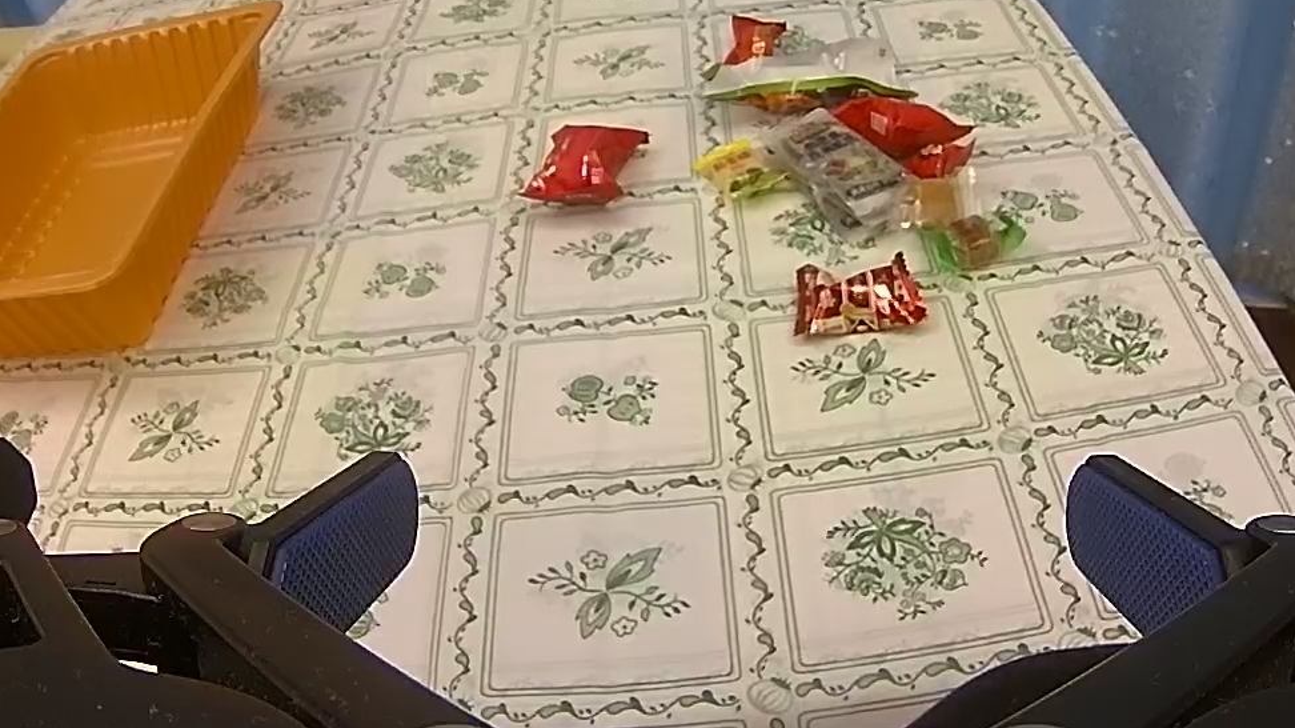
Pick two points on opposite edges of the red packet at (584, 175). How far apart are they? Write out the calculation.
True size ≈ 4.1 cm
Edge pixels: (584, 124), (584, 206)
Apparent size = 206 - 124 = 82 px
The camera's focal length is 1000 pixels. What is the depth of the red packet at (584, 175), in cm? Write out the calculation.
Depth = focal length · true size / apparent size = 1000 · 4.1 / 82 = 50.0 cm
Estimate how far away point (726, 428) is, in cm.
37.7
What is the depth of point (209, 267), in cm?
47.7
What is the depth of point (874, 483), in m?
0.351
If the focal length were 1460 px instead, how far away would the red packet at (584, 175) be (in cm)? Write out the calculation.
Depth = focal length · true size / apparent size = 1460 · 4.1 / 82 = 73.0 cm
